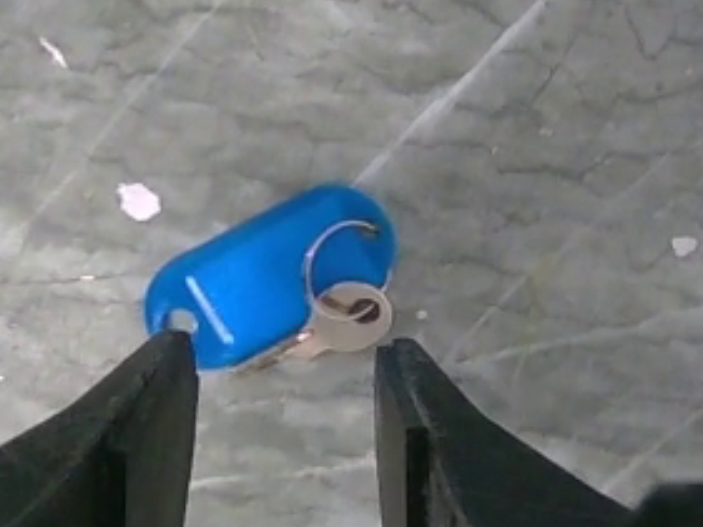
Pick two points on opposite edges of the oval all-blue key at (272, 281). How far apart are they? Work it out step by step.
Physical span ≈ 2.1 cm
Edges: (243, 224), (298, 329)
Span in pixels = √((298 - 243)² + (329 - 224)²) = 119 px
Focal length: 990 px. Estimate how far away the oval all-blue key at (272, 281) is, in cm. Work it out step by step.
Depth = focal length × physical span / span in pixels = 990 × 2.1 / 119 = 17.5 cm
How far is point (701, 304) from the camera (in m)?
0.18
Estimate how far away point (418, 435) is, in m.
0.10
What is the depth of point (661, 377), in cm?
18.2
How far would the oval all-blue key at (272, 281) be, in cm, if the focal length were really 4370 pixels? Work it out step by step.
Depth = focal length × physical span / span in pixels = 4370 × 2.1 / 119 = 77.1 cm
